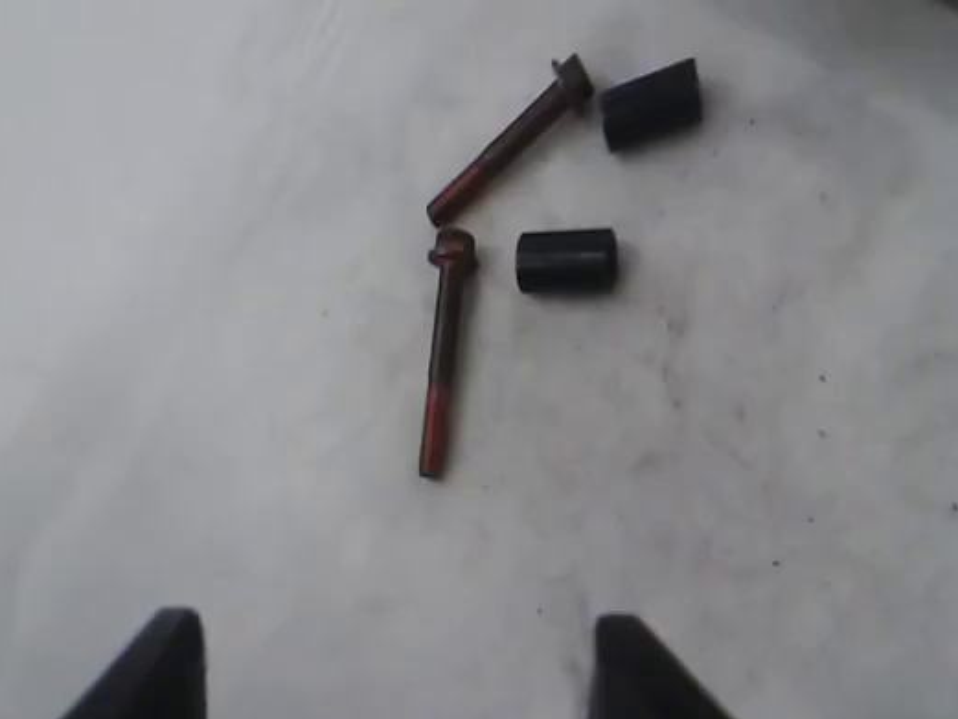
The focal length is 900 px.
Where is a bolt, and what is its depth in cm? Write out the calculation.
Position in the image: (570, 92)
Endpoints: (450, 222), (583, 69)
Span in pixels = sqrt((583 - 450)**2 + (222 - 69)**2) = 203 px
Physical span ~ 6.5 cm
Depth = focal length * physical span / span in pixels = 900 * 6.5 / 203 = 28.8 cm
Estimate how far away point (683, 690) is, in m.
0.10
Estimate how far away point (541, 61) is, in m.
0.31
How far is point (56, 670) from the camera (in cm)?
36.4
